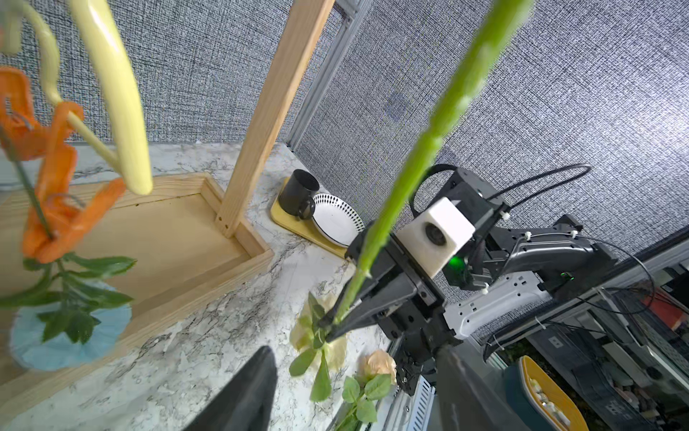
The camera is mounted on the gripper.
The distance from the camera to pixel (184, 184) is 49.1 centimetres.
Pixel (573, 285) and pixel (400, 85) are 64.8 centimetres apart.
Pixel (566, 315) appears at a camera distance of 64.4 centimetres.
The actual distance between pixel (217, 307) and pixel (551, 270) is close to 57.2 centimetres.
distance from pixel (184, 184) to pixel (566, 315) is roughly 97.9 centimetres
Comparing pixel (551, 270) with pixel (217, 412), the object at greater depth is pixel (551, 270).
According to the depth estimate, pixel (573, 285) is 41.1 centimetres from the camera.
